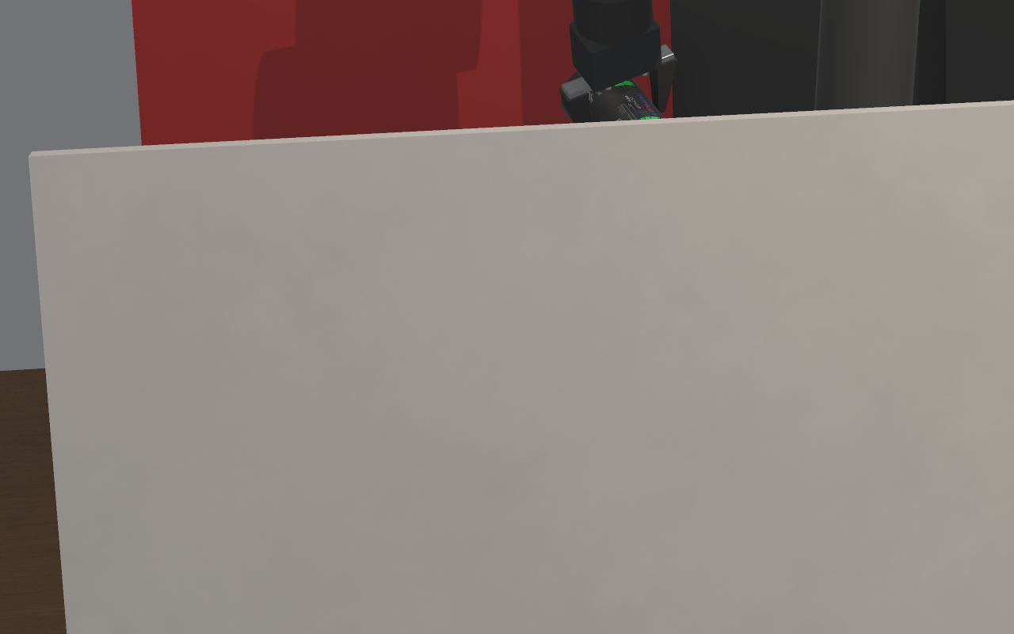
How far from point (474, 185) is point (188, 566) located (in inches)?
9.55

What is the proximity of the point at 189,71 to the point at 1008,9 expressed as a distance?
75.5 cm

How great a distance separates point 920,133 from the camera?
3.876ft

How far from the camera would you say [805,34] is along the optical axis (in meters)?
1.96

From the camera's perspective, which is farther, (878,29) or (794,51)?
(794,51)

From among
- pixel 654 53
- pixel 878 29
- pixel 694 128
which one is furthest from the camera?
pixel 654 53

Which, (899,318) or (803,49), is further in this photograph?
(803,49)

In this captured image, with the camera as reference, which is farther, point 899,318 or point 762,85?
point 762,85

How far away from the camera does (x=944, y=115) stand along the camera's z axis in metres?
1.18

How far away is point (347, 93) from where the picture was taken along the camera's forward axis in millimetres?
2185

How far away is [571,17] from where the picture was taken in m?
2.19

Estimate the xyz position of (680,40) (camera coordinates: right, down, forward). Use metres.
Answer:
(0.148, -0.236, 1.988)

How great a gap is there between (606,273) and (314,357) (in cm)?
15.4

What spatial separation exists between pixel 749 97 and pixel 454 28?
33.6 cm

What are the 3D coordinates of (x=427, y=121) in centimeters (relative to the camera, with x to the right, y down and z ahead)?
(-7.5, -18.4, 219.8)

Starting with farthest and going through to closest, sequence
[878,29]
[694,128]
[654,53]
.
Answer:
[654,53]
[878,29]
[694,128]

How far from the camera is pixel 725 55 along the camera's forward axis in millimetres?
1981

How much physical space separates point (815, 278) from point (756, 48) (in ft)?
2.66

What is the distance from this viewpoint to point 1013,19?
6.192ft

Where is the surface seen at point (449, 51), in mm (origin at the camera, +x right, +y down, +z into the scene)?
(-54, -249, 2188)

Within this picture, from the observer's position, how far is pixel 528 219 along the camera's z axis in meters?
1.17

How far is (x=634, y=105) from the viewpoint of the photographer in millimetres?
1970

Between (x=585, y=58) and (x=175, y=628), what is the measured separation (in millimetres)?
848
